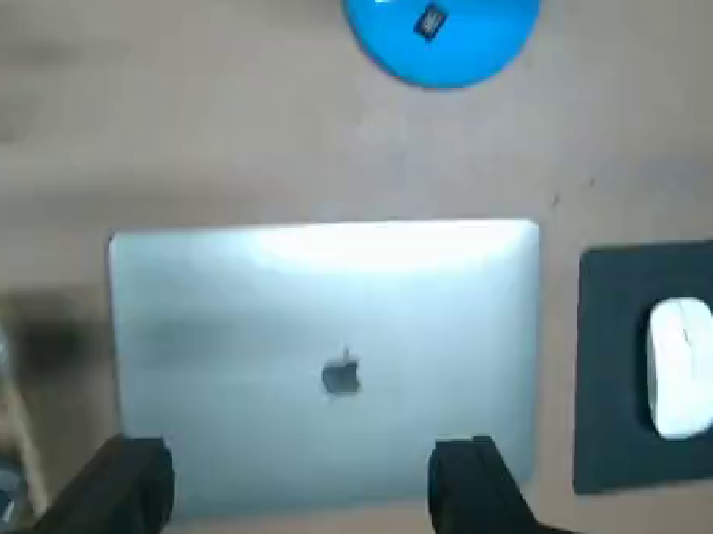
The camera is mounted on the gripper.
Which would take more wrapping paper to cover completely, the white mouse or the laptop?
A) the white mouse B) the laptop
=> B
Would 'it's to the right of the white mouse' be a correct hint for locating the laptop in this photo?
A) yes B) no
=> B
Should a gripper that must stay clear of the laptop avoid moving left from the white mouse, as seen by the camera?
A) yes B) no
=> A
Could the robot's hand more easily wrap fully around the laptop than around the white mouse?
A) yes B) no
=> B
